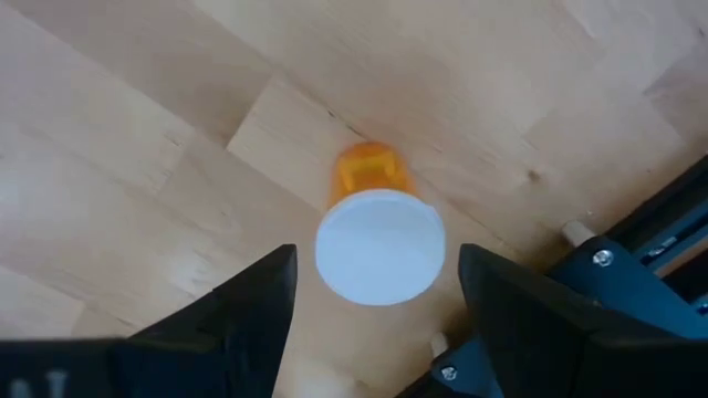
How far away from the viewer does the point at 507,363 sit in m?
0.09

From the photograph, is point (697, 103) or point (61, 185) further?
point (61, 185)

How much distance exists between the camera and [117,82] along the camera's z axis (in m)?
0.16

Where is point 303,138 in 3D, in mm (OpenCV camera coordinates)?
(-23, -29, 173)

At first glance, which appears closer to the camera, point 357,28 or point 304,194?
point 357,28

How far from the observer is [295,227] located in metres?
0.20

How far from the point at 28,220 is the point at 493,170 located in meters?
0.25

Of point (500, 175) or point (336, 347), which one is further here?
point (336, 347)

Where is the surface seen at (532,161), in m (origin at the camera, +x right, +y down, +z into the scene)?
(0.091, -0.018, 0.177)

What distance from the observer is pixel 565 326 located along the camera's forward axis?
0.219 feet

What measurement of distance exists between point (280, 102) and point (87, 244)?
0.471 feet

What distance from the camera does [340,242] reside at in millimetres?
120

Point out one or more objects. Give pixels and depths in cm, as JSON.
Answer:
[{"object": "white cap", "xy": [379, 243], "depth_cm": 12.0}]

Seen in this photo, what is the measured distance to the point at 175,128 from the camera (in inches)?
6.74

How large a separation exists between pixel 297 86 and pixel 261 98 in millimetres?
18

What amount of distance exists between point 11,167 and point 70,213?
34 mm

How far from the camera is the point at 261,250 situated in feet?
0.66

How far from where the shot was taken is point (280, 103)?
0.17 m
